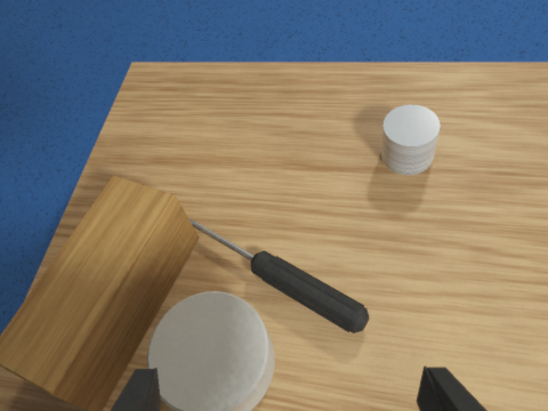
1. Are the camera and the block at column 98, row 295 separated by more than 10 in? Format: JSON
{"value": false}
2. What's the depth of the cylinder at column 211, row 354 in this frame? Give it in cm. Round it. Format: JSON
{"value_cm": 22}
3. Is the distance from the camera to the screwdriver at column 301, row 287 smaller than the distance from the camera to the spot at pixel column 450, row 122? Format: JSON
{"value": true}
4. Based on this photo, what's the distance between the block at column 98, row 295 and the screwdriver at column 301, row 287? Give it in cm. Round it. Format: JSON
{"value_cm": 10}
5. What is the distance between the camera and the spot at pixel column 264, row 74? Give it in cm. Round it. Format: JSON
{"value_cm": 35}
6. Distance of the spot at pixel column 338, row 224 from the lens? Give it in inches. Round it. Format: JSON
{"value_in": 11}
